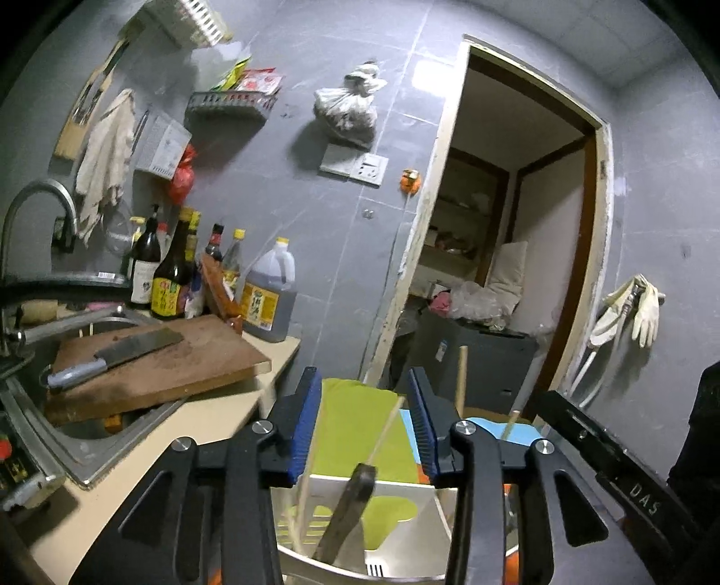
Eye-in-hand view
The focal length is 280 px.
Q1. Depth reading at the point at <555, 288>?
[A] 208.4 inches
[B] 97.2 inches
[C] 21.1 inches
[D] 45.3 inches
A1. [D]

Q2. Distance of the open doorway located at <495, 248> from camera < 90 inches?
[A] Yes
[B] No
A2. [A]

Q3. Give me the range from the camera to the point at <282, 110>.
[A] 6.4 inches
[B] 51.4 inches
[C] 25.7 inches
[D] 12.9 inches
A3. [C]

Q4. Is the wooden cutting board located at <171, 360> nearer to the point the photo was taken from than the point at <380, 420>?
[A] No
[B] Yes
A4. [B]

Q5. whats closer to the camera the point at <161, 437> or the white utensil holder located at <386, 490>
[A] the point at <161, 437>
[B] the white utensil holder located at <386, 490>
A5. [B]

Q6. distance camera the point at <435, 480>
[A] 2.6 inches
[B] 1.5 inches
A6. [A]

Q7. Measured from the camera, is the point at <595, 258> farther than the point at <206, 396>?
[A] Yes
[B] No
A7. [A]

